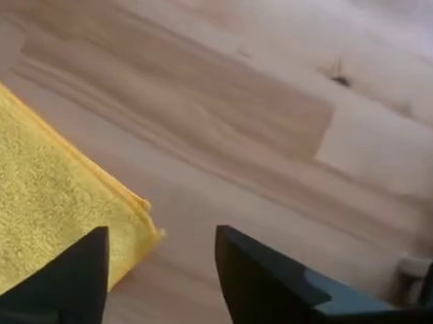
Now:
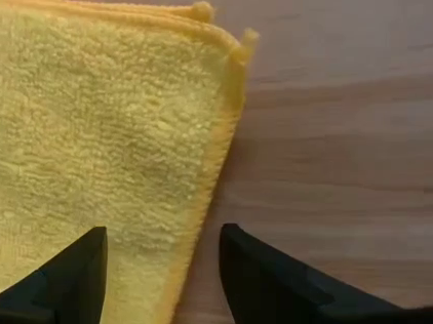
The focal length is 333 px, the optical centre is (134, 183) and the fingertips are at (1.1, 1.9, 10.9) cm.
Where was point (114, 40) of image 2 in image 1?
[97, 190]
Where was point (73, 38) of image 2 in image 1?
[75, 175]
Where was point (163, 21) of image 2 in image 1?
[126, 197]
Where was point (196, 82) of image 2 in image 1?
[126, 234]
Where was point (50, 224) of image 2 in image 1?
out of view
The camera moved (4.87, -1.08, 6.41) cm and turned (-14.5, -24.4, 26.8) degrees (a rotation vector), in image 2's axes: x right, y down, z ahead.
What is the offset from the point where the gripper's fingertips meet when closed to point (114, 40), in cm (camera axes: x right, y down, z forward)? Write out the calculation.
Same point in image 1: (97, 190)
Lens distortion: small
Corrected for the turn = (97, 190) rotated by (14.5, 24.4, -26.8) degrees = (226, 87)
Shift in x = 226 - 114 = 112 px
Pixels from centre = 226 - 134 = 92 px
Depth = (focal length * move right - pixels from centre * move ahead) / shift = (333 * 4.87 - 92 * 6.41) / 112 = (1621.71 - 589.72) / 112 = 1031.99 / 112 = 9.2 cm
Right of the camera = (x - centre x) * depth / focal length = (114 - 134) * 9.2 / 333 = -0.6 cm
Down from the camera = (y - centre y) * depth / focal length = (40 - 183) * 9.2 / 333 = -4.0 cm
Offset = (right, down, depth) - fingertips = (-0.6, -4.0, 9.2) - (1.1, 1.9, 10.9) = (-1.7, -5.9, -1.7) cm
Between the fingers? no
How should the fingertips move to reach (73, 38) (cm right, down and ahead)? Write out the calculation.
Same point in image 1: (75, 175)
Lens distortion: small
Corrected for the turn = (75, 175) rotated by (14.5, 24.4, -26.8) degrees = (197, 85)
Shift in x = 197 - 73 = 124 px
Pixels from centre = 197 - 134 = 63 px
Depth = (focal length * move right - pixels from centre * move ahead) / shift = (333 * 4.87 - 63 * 6.41) / 124 = (1621.71 - 403.83) / 124 = 1217.88 / 124 = 9.8 cm
Right of the camera = (x - centre x) * depth / focal length = (73 - 134) * 9.8 / 333 = -1.8 cm
Down from the camera = (y - centre y) * depth / focal length = (38 - 183) * 9.8 / 333 = -4.3 cm
Offset = (right, down, depth) - fingertips = (-1.8, -4.3, 9.8) - (1.1, 1.9, 10.9) = (-2.9, -6.2, -1.1) cm
Between the fingers? no
